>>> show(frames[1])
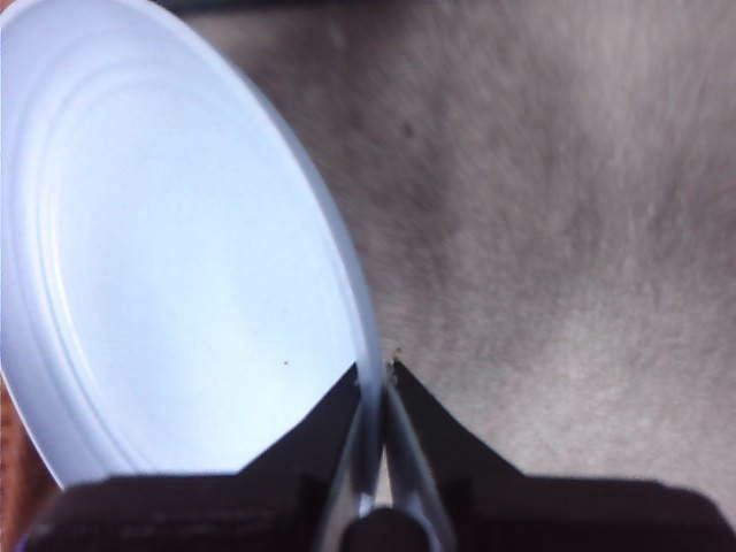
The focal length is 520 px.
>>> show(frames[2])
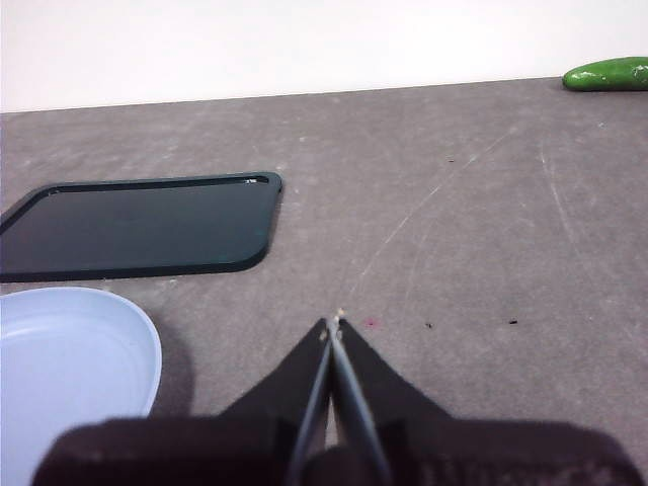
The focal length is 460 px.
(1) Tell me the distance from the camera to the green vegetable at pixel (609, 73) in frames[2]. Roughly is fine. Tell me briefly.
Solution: The depth is 618 millimeters.
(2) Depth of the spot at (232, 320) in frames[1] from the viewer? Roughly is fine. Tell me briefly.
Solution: I'd say 174 millimeters.
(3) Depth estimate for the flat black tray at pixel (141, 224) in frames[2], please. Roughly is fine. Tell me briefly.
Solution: Depth: 415 millimeters.
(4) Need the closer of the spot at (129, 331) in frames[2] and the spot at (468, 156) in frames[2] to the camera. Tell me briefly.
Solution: The spot at (129, 331) in frames[2].
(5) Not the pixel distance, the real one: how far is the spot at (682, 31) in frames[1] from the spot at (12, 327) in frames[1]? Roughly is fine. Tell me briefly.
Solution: About 275 millimeters apart.
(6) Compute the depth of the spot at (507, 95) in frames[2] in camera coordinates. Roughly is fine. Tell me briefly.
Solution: Looks like 655 millimeters.
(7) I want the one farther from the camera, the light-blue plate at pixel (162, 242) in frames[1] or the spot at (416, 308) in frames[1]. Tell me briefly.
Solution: That would be the spot at (416, 308) in frames[1].
